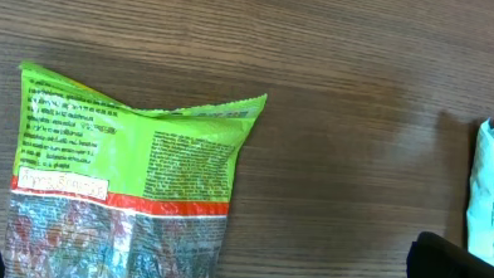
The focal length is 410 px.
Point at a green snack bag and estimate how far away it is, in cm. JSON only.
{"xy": [125, 213], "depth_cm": 23.2}
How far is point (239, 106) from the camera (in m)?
0.25
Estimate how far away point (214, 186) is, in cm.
25.4
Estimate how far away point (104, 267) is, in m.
0.23
